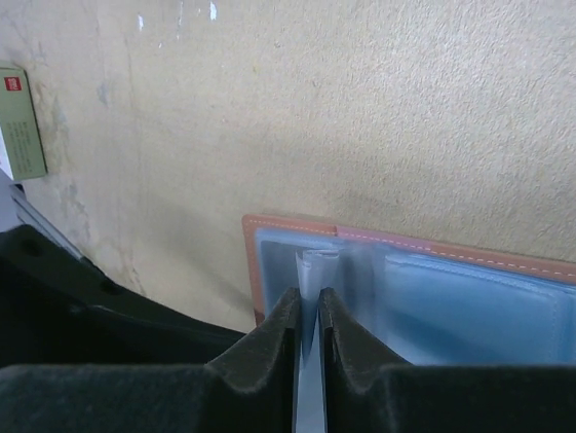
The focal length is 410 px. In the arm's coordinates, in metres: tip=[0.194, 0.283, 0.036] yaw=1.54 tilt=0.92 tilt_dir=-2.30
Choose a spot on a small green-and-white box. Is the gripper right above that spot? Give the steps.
Small green-and-white box: at (3, 89)
Where the gripper would land: (319, 290)
Offset right in the picture ≈ -0.412 m
Offset up in the picture ≈ 0.081 m
Picture right, in the arm's axes = (cos(yaw), sin(yaw)) = (cos(1.54), sin(1.54)) = (0.031, 1.000)
Picture up, in the arm's axes = (-sin(yaw), cos(yaw)) = (-1.000, 0.031)
Move = offset right × picture right + offset up × picture up = -0.412 × (0.031, 1.000) + 0.081 × (-1.000, 0.031) = (-0.094, -0.409) m
Goal = tip + move = (0.194, 0.283) + (-0.094, -0.409) = (0.100, -0.126) m
Distance to move = √((-0.094)² + (-0.409)²) = 0.420 m
Lined up (within 0.02 m)? 0.420 ≥ 0.02, so no
